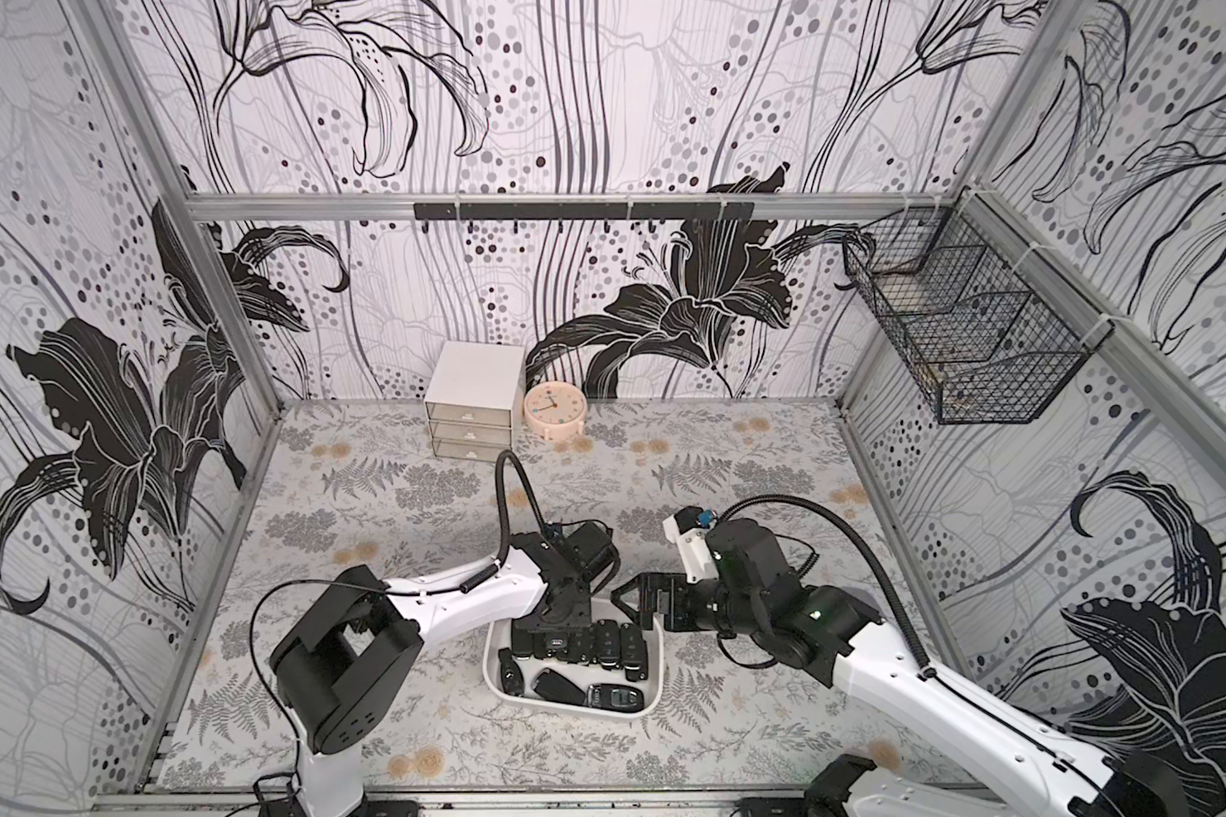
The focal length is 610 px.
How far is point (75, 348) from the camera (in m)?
0.731
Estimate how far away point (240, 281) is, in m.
1.061
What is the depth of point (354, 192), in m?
0.933
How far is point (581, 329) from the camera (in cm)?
114.3
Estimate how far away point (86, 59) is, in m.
0.749
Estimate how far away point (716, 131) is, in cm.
87.1
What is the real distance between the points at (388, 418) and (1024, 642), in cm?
108.6
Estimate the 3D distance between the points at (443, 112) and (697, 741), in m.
0.935
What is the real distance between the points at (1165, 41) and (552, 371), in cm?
89.9
